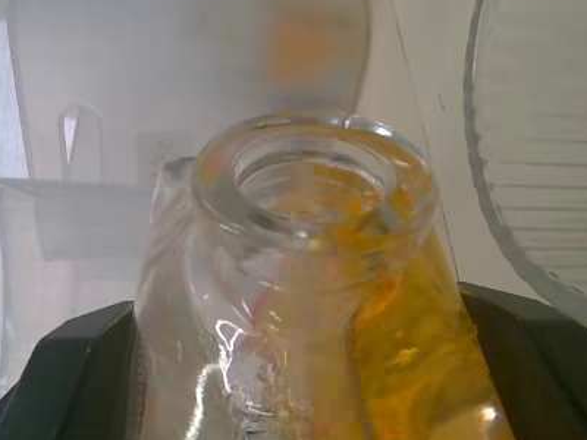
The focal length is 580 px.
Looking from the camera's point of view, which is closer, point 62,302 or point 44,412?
point 44,412

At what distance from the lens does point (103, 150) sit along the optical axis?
37.5cm

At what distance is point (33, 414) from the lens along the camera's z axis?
6.2cm

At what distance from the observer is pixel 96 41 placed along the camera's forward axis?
33.6cm

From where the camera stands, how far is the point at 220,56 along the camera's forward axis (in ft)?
1.178

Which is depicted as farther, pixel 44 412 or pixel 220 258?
pixel 220 258

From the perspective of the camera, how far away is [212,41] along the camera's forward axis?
13.93 inches

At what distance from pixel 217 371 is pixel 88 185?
1.051 feet

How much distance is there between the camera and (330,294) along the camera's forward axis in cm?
8.6

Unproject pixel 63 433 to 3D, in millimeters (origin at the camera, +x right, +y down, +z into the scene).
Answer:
(-25, 24, 61)

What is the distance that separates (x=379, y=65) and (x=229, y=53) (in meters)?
0.100

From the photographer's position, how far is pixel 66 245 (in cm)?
30.8

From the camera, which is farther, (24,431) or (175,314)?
(175,314)

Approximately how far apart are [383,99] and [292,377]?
32.2cm

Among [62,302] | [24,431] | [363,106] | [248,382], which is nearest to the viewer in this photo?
[24,431]

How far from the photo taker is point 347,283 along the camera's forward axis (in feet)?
0.286

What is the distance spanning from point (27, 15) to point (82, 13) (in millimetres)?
31

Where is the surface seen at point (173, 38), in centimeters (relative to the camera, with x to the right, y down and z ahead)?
(-7.1, -10.7, 34.6)

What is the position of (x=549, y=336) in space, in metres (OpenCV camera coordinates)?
(0.033, 0.015, 0.077)

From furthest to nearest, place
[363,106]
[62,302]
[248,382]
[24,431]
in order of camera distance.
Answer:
[363,106], [62,302], [248,382], [24,431]

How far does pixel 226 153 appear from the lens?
9.9 cm
